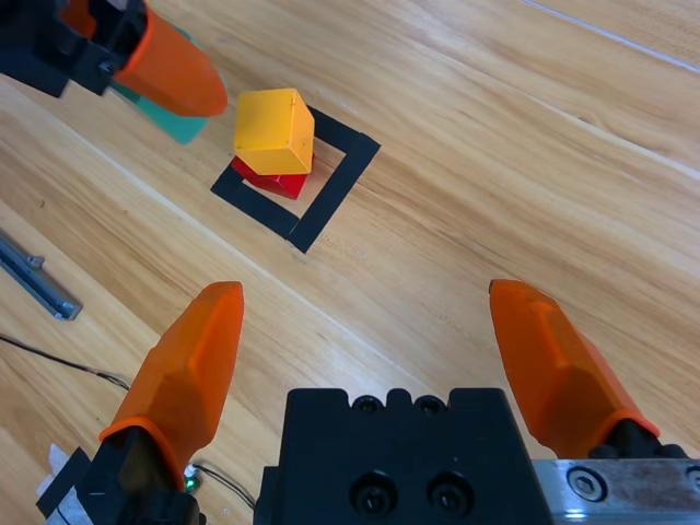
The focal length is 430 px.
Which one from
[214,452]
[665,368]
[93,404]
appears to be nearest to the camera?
[665,368]

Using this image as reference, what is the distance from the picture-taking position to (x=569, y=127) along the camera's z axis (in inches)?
11.94

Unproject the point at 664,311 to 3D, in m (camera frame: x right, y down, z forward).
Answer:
(0.201, 0.025, 0.271)

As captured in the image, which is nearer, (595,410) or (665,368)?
(595,410)

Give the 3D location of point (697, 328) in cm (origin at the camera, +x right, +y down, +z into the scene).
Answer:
(21.7, 3.6, 26.5)

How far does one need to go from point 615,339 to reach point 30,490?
1.479ft

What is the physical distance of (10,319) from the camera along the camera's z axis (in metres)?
0.372

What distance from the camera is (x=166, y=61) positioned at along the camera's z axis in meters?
0.170

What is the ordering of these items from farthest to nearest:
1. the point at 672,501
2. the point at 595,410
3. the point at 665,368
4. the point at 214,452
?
the point at 214,452, the point at 665,368, the point at 595,410, the point at 672,501

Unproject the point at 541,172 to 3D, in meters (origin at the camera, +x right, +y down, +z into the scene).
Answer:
(0.136, -0.070, 0.302)

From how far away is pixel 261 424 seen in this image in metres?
0.310

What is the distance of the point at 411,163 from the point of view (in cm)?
32.3

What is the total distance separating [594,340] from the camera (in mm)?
276

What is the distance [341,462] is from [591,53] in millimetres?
354

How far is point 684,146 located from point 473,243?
0.503ft

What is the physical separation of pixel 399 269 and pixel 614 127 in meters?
0.180

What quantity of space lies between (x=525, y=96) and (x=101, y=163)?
0.361m

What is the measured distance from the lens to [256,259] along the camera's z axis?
335 millimetres

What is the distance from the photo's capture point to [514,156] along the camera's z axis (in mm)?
308

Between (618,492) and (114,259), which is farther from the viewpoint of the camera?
(114,259)

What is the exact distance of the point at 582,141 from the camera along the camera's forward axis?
0.300m

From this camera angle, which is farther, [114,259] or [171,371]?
[114,259]
